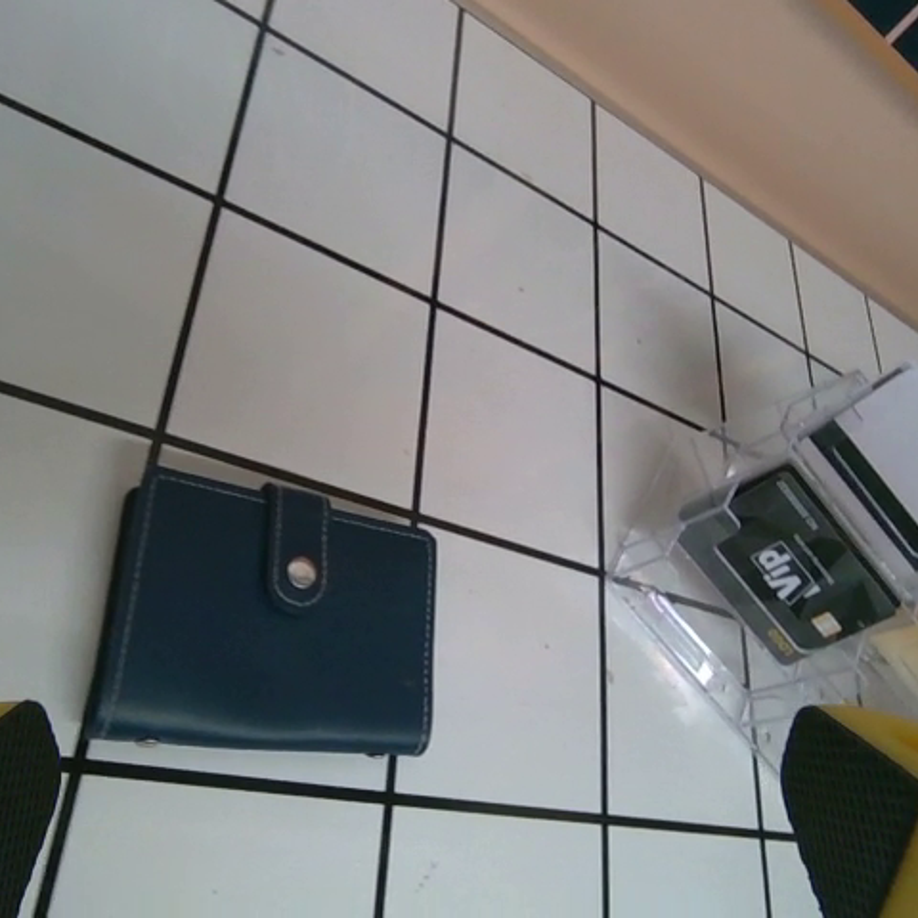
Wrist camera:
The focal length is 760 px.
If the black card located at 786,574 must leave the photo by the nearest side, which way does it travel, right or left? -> right
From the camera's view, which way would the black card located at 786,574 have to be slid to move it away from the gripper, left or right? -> right
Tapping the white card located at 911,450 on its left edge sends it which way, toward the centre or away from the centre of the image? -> away from the centre
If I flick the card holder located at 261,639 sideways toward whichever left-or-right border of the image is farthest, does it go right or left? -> right
